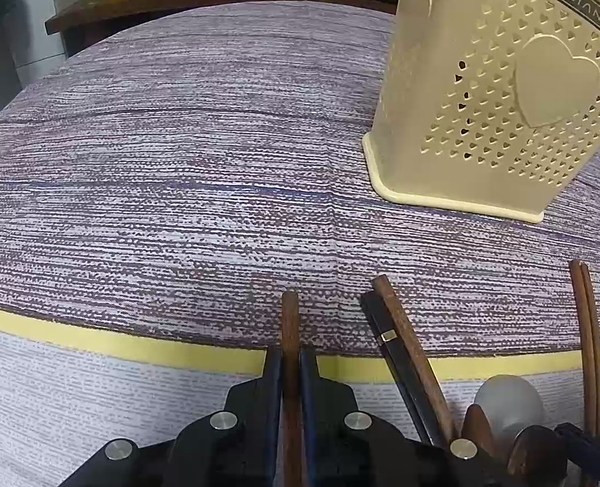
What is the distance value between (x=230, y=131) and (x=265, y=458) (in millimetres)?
188

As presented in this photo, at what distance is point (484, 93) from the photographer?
12.3cm

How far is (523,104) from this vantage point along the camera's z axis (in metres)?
0.123

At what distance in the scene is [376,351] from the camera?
132mm

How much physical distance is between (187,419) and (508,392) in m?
0.139

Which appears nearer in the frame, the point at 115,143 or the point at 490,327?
the point at 490,327

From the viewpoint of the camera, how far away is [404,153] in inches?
6.30

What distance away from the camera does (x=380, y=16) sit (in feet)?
1.408

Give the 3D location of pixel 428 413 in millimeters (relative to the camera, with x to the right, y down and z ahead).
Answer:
(50, 64, 113)

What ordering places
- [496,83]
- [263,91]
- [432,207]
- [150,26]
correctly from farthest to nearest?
1. [150,26]
2. [263,91]
3. [432,207]
4. [496,83]

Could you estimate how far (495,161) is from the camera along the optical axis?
157 mm

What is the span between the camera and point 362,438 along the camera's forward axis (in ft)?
0.220

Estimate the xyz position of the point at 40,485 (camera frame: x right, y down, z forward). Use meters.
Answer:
(-0.103, 0.093, 0.078)

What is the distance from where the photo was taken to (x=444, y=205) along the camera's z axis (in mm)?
184

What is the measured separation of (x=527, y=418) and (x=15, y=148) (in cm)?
36.5

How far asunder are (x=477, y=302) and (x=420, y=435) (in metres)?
0.073

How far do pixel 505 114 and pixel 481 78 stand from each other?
2.6 centimetres

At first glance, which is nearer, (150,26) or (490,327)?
(490,327)

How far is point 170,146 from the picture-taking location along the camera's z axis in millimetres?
192

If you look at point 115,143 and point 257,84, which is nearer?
point 115,143

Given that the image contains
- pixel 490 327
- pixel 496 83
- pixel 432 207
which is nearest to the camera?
pixel 496 83

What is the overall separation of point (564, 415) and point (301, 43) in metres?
0.373

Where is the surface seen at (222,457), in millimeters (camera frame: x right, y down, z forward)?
(-18, 49, 65)
